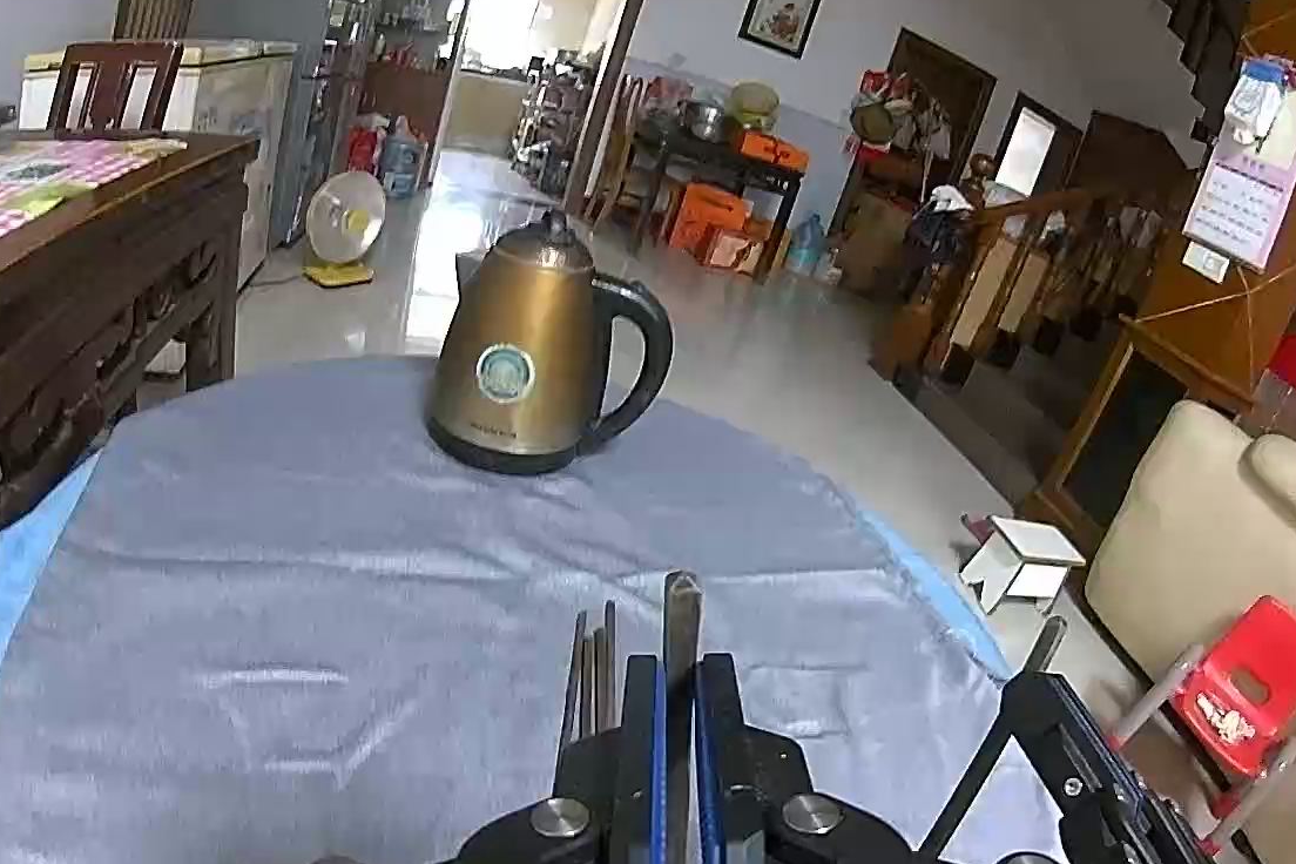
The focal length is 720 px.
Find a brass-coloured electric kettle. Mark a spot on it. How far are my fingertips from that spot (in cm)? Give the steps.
Where the fingertips would meet: pixel (665, 678), depth ~ 13.1 cm
Brass-coloured electric kettle: pixel (521, 376), depth ~ 62.3 cm
Ahead = object depth - fingertip depth = 62.3 - 13.1 = 49.2 cm
Right of the fingertips ~ -12.7 cm
Down from the fingertips ~ -13.5 cm
Straight-line distance = sqrt(ahead**2 + right**2 + down**2) = sqrt(49.2**2 + (-12.7)**2 + (-13.5)**2) = 52.6 cm
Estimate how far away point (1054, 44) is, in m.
4.39
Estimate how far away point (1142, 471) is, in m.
1.76
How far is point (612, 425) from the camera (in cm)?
70.6
